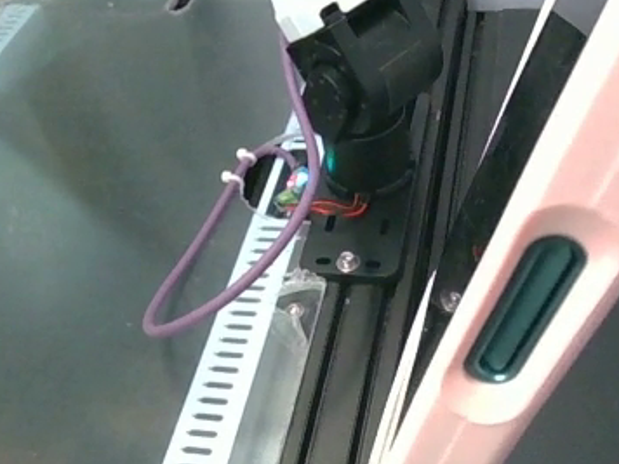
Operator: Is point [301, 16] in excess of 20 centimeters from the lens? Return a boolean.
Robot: true
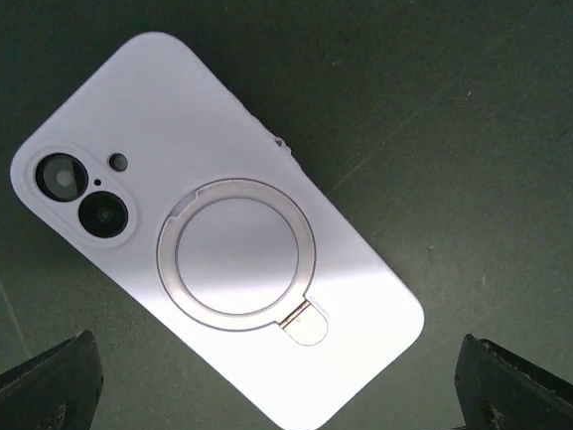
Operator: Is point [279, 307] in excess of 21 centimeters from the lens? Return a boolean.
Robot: false
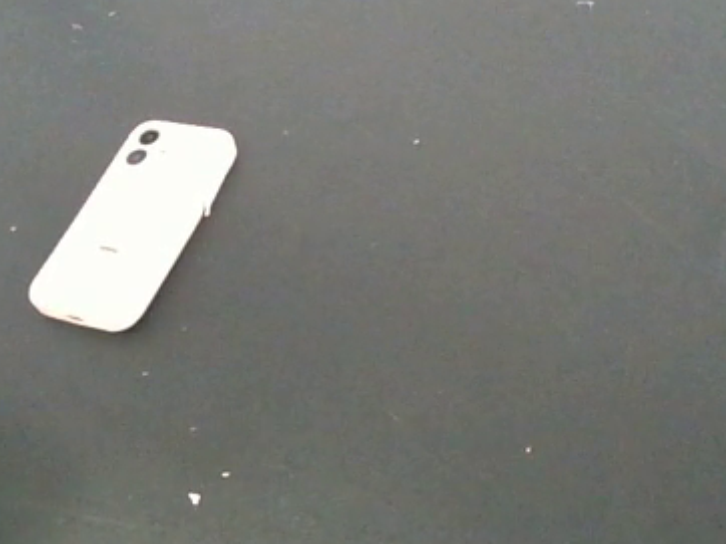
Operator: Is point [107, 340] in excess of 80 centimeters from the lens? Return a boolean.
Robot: false
